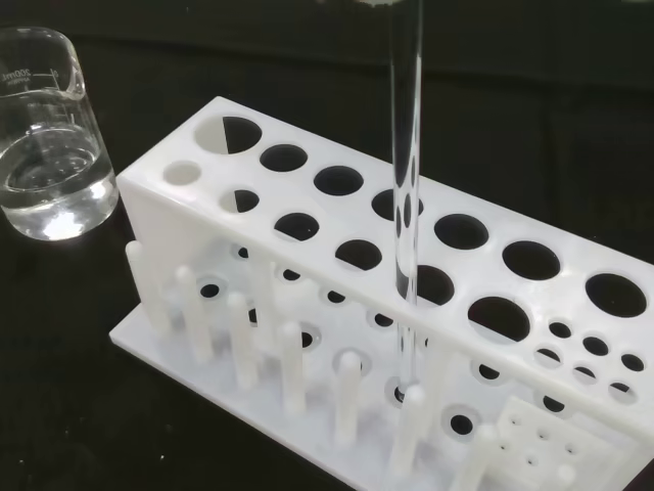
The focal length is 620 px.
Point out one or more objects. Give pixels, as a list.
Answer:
- rod (408,183)

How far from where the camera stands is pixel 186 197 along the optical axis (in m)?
0.246

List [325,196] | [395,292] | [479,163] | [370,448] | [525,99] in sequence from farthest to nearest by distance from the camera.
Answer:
[525,99]
[479,163]
[370,448]
[325,196]
[395,292]

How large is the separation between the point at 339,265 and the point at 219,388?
10.3cm

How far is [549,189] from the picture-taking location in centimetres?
39.3

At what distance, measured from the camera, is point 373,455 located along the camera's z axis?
0.266m

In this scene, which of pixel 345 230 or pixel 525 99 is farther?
pixel 525 99

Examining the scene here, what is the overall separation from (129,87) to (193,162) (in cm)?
23.6

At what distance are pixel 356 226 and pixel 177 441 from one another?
0.132 metres

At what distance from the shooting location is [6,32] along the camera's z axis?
0.331 meters

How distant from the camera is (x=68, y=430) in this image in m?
0.286

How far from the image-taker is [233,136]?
0.287 meters

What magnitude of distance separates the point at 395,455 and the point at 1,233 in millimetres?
262

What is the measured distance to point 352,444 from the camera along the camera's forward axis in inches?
10.60

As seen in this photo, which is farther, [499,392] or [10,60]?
[10,60]

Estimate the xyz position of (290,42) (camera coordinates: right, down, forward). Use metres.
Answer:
(-0.032, -0.164, 0.504)

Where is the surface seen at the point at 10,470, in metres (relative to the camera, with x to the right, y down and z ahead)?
(-0.139, 0.097, 0.274)

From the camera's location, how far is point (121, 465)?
0.904 ft
